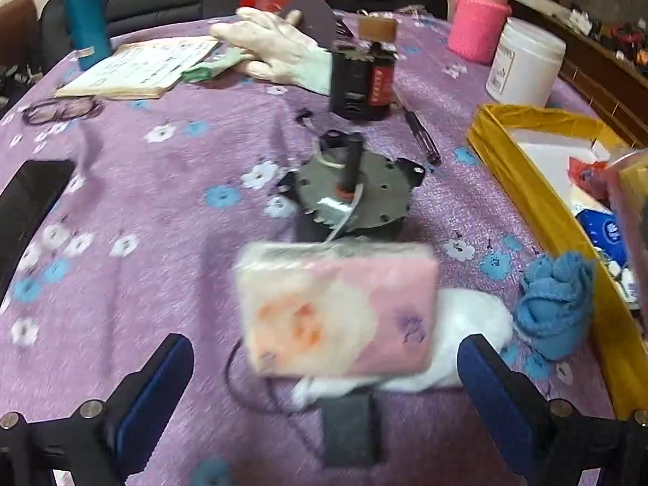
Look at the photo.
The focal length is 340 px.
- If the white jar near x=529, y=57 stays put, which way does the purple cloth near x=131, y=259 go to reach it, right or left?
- Right.
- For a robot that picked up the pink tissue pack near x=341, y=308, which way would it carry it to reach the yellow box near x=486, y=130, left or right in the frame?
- Right.
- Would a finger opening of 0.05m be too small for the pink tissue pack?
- Yes.
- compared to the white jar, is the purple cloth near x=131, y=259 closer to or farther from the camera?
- Closer.
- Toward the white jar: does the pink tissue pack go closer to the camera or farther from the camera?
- Farther.
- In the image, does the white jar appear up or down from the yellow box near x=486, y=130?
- Up.
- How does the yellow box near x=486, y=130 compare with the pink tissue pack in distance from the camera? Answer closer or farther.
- Farther.
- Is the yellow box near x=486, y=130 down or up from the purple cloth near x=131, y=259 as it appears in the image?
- Up.
